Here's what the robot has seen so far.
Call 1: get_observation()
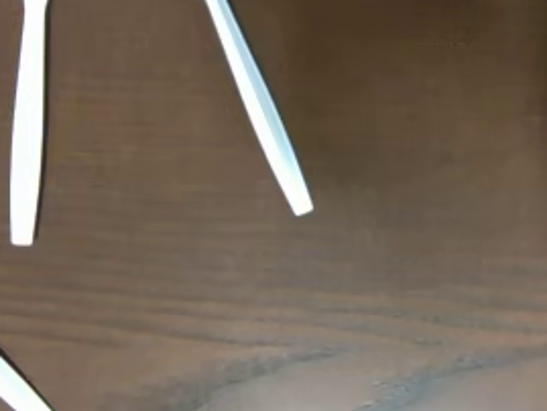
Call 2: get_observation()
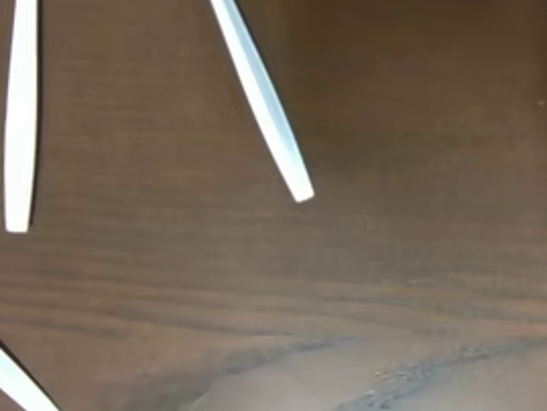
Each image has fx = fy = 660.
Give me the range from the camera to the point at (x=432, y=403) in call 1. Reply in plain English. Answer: 27.9 cm from the camera.
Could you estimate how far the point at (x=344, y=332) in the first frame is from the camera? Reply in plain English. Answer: Estimated at 28.6 cm.
